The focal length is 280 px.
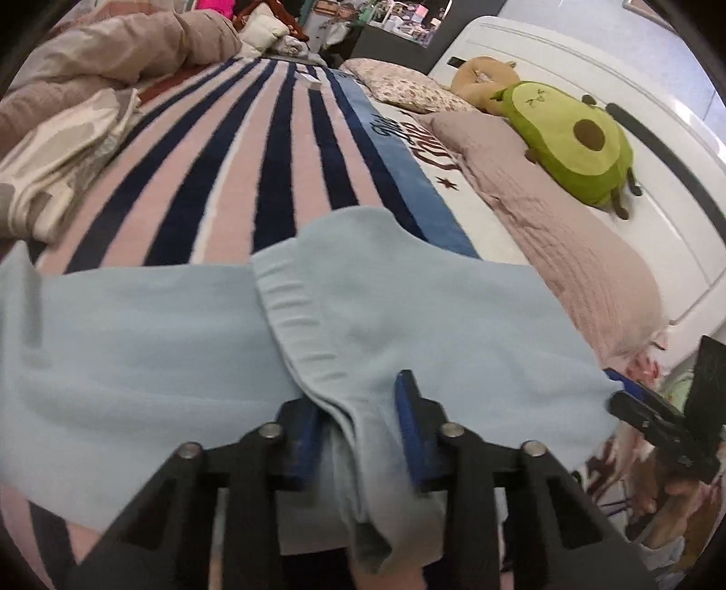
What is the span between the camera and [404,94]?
0.607 metres

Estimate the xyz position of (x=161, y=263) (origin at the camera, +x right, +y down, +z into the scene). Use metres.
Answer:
(-0.126, -0.027, 0.142)

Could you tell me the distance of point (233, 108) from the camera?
0.332 metres

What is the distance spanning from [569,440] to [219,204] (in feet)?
1.025

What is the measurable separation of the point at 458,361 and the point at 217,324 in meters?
0.134

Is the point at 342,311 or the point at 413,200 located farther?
the point at 413,200

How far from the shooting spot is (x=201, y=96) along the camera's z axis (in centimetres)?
34.0

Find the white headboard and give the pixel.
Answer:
[672,191]

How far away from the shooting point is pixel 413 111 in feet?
2.106

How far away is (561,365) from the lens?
0.562 ft

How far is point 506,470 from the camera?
59 millimetres

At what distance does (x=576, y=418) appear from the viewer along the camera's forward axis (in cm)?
14.3

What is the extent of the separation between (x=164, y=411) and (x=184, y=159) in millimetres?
248

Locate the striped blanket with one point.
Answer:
(254, 173)

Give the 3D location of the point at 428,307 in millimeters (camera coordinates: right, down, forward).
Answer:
(41, 1, 168)

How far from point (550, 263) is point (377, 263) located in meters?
0.263

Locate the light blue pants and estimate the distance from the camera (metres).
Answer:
(150, 345), 0.107 metres

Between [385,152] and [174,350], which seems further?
[385,152]

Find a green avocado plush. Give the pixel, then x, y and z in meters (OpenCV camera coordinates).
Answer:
(567,136), at (0.452, -0.369, 0.395)

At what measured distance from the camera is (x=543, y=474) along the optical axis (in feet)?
0.168

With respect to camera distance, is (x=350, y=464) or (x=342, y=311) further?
(x=342, y=311)
